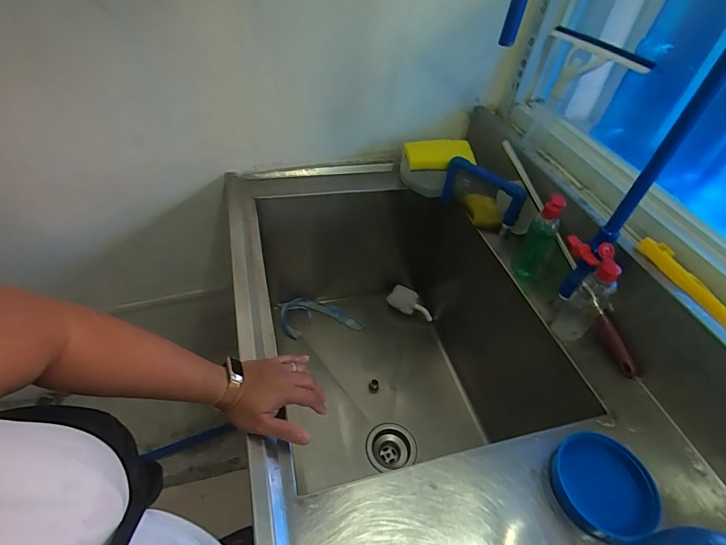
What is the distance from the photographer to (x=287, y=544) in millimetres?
440

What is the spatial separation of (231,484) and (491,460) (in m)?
1.04

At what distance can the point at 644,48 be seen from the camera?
813 millimetres

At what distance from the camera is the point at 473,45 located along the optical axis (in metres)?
0.92

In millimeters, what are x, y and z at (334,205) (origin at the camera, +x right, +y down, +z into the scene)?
(-66, -155, 930)

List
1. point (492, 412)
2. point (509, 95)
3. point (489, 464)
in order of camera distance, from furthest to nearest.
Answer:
point (492, 412) > point (509, 95) > point (489, 464)

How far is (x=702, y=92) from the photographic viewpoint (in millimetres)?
469

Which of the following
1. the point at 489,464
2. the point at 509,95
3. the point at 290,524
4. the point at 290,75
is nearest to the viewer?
the point at 290,524

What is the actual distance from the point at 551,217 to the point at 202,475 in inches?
48.70

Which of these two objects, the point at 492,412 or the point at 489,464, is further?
the point at 492,412

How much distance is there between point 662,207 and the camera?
670 mm

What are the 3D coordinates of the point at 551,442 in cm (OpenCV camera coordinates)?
(25.6, 23.0, 54.3)

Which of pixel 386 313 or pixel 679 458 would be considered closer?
pixel 679 458

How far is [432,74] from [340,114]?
0.23m

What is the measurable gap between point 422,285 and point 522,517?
720 millimetres

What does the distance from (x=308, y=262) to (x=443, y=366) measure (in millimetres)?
489

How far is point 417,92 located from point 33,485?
99.5 centimetres

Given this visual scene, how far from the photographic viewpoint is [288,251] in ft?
3.29

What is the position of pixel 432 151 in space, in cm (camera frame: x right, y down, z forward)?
(15.0, -26.0, 85.9)

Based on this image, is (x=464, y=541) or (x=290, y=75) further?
(x=290, y=75)

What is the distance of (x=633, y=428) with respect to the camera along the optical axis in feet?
1.90

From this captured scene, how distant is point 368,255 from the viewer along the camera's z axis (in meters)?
1.07

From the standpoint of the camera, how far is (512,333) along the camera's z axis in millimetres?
1087
